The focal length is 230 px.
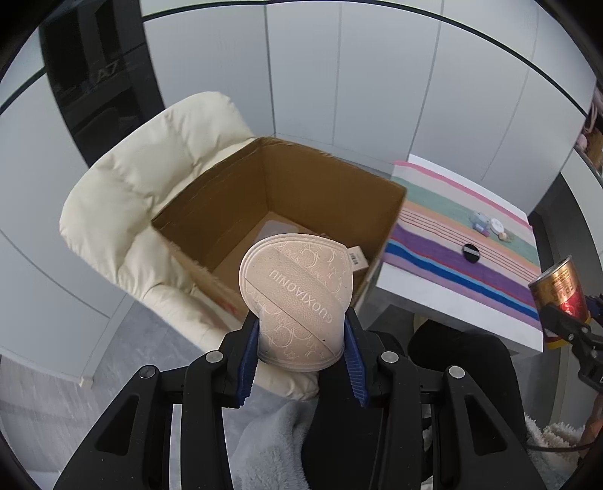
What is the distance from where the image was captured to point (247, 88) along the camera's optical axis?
3.253 feet

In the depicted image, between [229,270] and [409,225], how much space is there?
425mm

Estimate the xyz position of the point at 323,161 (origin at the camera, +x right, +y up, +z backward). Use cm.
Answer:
(4.1, 16.1, -37.9)

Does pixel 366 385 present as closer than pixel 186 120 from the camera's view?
Yes

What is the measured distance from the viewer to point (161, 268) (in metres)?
0.381

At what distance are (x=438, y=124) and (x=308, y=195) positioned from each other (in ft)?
3.196

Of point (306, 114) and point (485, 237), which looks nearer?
point (485, 237)

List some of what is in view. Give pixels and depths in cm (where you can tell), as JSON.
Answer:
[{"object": "cream padded chair", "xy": [151, 162], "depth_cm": 37.9}, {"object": "striped cloth", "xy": [452, 226], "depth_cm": 50.7}, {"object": "open cardboard box", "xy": [302, 177], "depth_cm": 43.5}, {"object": "barcode", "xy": [355, 260]}, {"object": "white table", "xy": [433, 309], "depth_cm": 39.5}, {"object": "pink slipper", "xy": [298, 290], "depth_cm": 10.1}]

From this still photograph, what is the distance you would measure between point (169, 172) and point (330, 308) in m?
0.479

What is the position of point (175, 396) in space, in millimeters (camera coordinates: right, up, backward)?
(-44, -50, -62)

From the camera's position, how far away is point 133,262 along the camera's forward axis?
0.343 m

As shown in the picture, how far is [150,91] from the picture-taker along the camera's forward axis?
553 millimetres

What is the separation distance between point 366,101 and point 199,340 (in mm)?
1264

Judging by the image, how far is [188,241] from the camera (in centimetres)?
38.6

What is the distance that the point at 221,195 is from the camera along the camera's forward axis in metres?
0.407

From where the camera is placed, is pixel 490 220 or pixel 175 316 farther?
pixel 490 220

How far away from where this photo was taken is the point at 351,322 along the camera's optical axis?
10.2cm

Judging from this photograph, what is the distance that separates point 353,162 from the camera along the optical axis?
136.1cm
